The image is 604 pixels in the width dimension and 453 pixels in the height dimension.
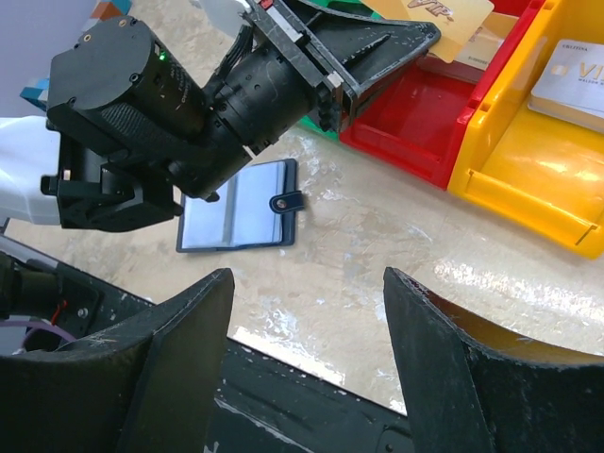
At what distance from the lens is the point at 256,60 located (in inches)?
9.56

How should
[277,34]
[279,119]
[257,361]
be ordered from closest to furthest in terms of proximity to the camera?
[277,34] < [279,119] < [257,361]

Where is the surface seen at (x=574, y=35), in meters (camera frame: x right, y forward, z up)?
(0.216, 0.300, 0.161)

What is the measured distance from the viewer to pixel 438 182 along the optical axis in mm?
323

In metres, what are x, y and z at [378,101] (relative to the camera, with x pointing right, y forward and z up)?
(0.072, 0.382, 0.135)

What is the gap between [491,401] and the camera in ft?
0.200

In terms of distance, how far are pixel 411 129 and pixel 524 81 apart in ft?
0.354

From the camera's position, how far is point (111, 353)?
65 mm

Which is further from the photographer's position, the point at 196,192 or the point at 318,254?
the point at 318,254

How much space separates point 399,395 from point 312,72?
275 millimetres

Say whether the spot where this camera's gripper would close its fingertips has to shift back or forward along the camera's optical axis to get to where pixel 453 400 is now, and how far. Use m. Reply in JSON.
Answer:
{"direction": "back", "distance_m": 0.072}

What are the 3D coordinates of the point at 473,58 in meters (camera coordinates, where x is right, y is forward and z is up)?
(0.150, 0.335, 0.159)

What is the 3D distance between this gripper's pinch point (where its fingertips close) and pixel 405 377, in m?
0.054

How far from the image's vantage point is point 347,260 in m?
0.378

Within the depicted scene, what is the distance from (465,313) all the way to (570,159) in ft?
0.959

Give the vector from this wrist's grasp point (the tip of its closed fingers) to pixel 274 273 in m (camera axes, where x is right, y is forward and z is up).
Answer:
(-0.038, 0.262, -0.027)

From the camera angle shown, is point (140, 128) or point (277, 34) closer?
point (140, 128)

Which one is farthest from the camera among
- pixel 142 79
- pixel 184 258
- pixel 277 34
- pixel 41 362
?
pixel 184 258

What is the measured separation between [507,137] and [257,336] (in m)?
0.316

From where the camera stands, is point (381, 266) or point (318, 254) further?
point (318, 254)

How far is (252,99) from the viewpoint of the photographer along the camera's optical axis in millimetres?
240

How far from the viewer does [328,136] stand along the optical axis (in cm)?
38.6

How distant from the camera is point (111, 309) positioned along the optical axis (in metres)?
0.502

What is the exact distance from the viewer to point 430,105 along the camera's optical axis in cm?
37.4

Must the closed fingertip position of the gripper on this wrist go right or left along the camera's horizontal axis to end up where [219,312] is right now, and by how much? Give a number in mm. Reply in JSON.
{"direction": "left", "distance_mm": 30}

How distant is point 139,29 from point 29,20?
733 millimetres

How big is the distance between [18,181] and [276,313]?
25.5cm
